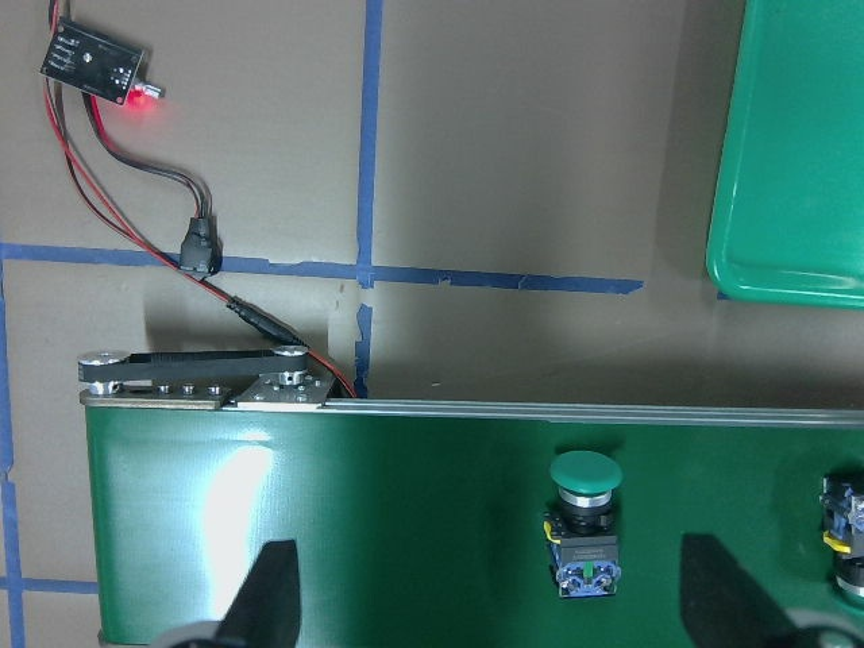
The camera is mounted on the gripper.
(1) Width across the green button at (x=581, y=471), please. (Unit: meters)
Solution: 0.025 meters
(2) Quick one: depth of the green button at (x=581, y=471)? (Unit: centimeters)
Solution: 34.7 centimeters
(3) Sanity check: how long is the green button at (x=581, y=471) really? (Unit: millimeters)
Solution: 39 millimeters
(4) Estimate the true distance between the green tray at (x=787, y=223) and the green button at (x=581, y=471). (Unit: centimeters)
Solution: 22.3 centimeters
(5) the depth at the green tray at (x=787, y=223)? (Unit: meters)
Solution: 0.413 meters
